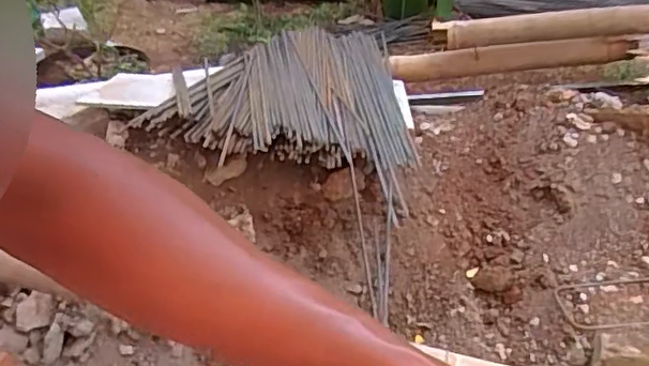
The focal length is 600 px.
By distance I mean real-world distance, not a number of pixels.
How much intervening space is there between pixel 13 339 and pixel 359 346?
3.597ft

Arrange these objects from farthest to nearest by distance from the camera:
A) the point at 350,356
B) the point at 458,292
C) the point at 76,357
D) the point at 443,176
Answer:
the point at 443,176, the point at 458,292, the point at 76,357, the point at 350,356

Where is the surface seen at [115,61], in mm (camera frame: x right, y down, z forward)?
(-809, -470, 2338)

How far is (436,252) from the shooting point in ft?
4.42

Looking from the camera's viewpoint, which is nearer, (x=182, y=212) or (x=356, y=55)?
(x=182, y=212)

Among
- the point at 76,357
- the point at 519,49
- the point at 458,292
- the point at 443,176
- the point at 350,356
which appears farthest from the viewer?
the point at 519,49

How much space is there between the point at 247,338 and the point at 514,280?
1050 millimetres

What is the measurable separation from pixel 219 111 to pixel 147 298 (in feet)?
3.22

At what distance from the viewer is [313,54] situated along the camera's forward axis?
172.1cm

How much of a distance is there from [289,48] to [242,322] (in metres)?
1.50

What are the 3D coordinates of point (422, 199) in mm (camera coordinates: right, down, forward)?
(227, 38, 1394)

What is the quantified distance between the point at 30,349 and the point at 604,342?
3.650 ft

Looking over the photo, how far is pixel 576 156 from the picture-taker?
139.8cm

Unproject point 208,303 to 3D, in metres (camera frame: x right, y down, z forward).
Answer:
(-0.065, 0.067, 0.337)

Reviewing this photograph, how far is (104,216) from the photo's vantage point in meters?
0.32

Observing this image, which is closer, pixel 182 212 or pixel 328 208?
pixel 182 212

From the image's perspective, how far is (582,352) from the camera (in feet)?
3.77

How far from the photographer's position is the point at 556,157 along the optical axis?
1.41 meters

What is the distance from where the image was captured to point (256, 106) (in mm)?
1361

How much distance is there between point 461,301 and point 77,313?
30.82 inches

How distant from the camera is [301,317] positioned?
341 millimetres

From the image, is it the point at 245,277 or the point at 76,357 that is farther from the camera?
the point at 76,357

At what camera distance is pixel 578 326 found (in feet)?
3.86
